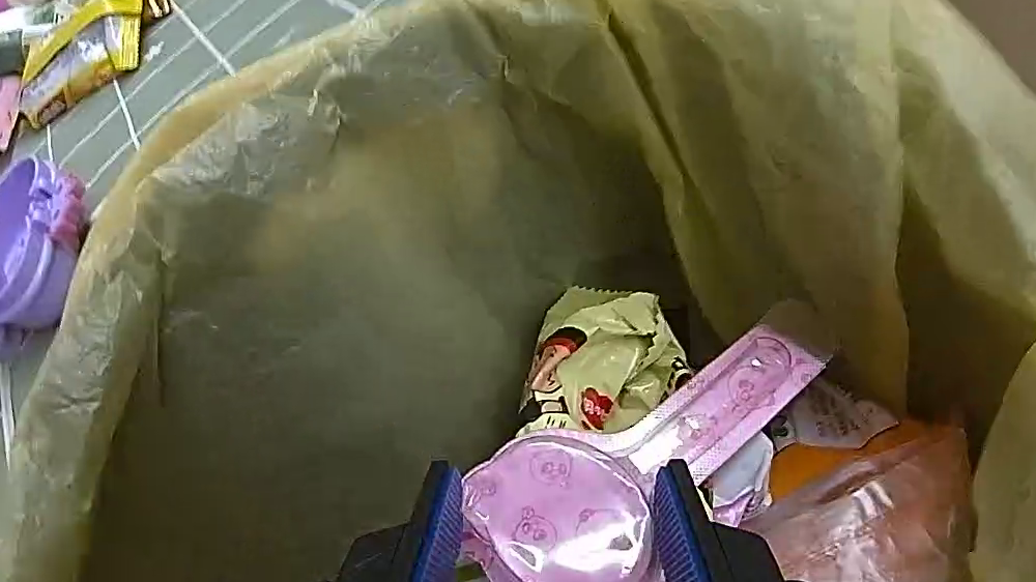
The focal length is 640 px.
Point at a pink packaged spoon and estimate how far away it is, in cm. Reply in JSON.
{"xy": [567, 537], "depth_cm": 11.1}
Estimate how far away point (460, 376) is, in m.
0.15
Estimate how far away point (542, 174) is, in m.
0.14
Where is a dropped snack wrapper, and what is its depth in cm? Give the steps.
Location: (608, 372)
Opposite edges: (532, 359), (690, 369)
Size in the image = √((690 - 532)² + (369 - 359)²) = 158 px
Physical size ≈ 3.5 cm
Depth = focal length × physical size / size in the image = 640 × 3.5 / 158 = 14.2 cm
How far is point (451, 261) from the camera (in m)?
0.14
